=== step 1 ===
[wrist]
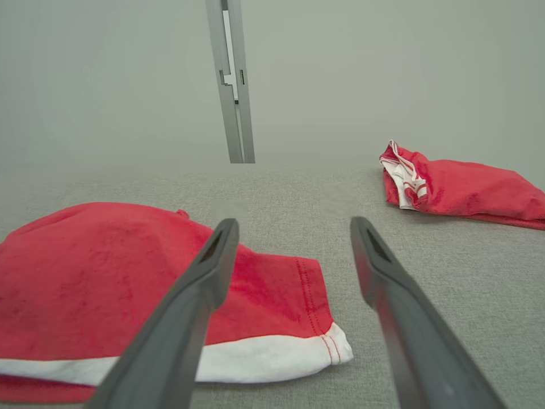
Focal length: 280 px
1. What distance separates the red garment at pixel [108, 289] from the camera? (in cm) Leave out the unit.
21.2
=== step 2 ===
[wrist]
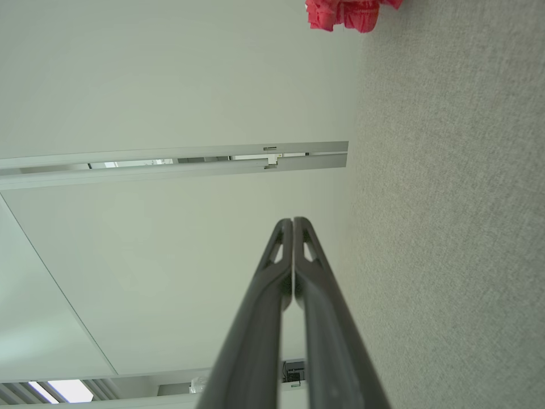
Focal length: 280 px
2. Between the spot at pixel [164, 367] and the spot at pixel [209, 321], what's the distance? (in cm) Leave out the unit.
37.5
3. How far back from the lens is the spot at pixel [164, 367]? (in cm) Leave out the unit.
122.7
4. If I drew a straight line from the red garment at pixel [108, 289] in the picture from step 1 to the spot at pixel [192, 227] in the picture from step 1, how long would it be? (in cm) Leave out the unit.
8.4
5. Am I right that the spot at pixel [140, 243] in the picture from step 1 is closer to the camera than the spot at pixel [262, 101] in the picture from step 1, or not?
yep
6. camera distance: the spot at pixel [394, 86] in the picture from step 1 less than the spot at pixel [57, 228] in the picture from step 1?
nope
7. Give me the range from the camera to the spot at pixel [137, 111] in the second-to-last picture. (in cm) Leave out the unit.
80.8
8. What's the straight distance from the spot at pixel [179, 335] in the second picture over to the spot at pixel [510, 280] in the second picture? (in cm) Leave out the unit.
119.3
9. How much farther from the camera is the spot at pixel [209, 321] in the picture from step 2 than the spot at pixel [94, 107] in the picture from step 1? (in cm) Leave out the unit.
26.7
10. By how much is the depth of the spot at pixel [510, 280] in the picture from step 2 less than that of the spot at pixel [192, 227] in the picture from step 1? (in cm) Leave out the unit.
12.6
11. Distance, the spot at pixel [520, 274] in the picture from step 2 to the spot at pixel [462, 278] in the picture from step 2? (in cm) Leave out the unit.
4.4
